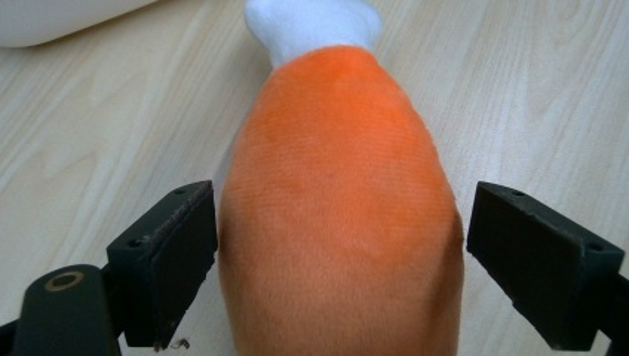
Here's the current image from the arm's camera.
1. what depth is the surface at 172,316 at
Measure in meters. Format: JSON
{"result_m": 0.069}
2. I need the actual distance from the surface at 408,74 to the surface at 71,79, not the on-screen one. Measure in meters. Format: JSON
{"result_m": 0.154}
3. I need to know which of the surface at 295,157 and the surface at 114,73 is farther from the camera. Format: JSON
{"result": "surface at 114,73"}
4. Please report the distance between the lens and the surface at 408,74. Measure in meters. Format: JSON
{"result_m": 0.145}
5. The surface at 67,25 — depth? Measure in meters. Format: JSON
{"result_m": 0.139}
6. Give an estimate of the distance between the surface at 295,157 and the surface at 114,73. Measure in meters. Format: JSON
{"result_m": 0.113}
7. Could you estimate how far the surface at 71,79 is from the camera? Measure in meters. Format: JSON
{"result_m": 0.147}
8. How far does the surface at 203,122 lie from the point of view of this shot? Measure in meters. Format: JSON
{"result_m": 0.142}
